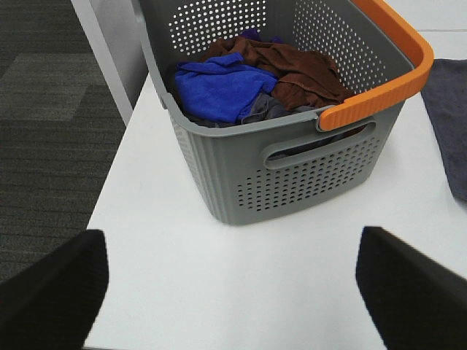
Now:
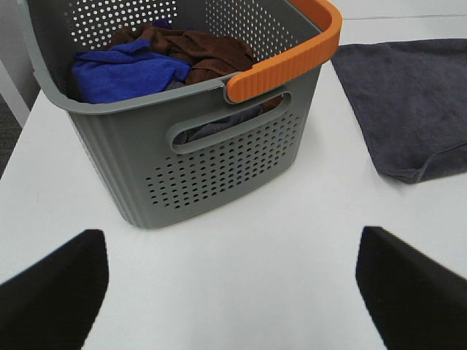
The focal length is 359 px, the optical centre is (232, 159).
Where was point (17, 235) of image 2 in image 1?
[124, 217]
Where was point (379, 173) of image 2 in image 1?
[454, 197]
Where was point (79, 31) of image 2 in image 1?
[179, 40]
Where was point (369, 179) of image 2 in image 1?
[444, 201]
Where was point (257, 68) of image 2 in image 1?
[348, 103]
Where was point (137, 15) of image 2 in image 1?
[230, 25]
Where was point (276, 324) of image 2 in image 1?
[340, 325]
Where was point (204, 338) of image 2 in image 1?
[275, 327]
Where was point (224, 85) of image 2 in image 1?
[317, 117]
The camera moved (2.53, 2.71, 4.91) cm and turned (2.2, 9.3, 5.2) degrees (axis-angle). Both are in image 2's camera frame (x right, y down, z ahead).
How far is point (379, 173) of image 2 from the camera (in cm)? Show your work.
Match in image 1: (454, 197)
Lens distortion: small
With the camera's turn undone = (454, 197) rotated by (-2.2, -9.3, -5.2) degrees = (384, 191)
Shift in y = 191 − 173 = 18 px
Pixels from centre = 191 − 159 = 32 px
Depth = (focal length × move down − pixels from centre × move ahead) / shift = (359 × 2.71 − 32 × 4.91) / 18 = (972.89 − 157.12) / 18 = 815.77 / 18 = 45.3 cm
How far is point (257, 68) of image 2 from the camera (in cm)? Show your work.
Match in image 1: (348, 103)
Lens distortion: small
With the camera's turn undone = (348, 103) rotated by (-2.2, -9.3, -5.2) degrees = (281, 112)
Shift in y = 112 − 68 = 44 px
Pixels from centre = 112 − 159 = -47 px
Depth = (focal length × move down − pixels from centre × move ahead) / shift = (359 × 2.71 − (-47) × 4.91) / 44 = (972.89 − (-230.77)) / 44 = 1203.66 / 44 = 27.4 cm
